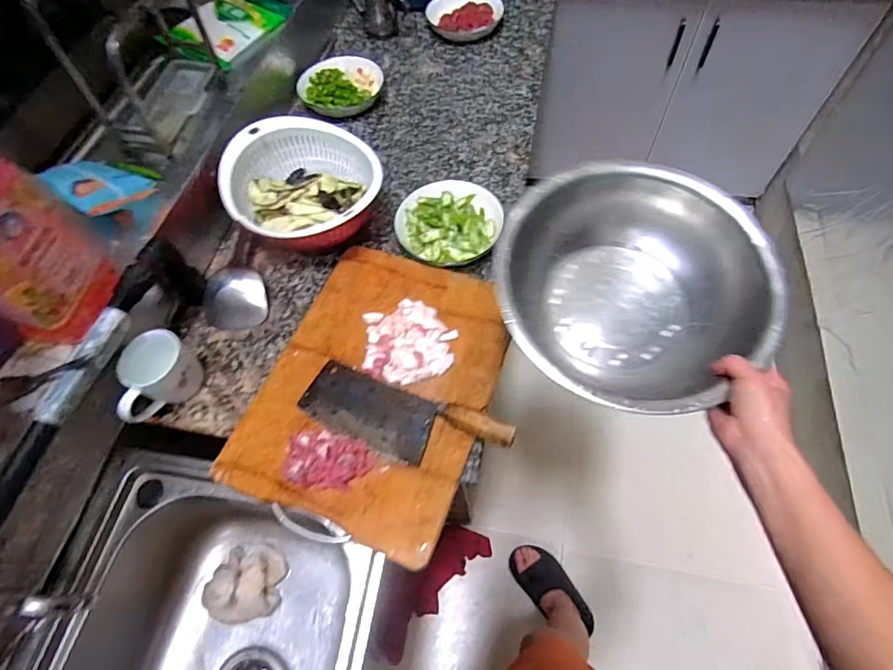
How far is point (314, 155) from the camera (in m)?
0.721
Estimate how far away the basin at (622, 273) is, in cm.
50.9
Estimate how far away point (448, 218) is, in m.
0.743
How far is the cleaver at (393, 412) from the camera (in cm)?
59.6
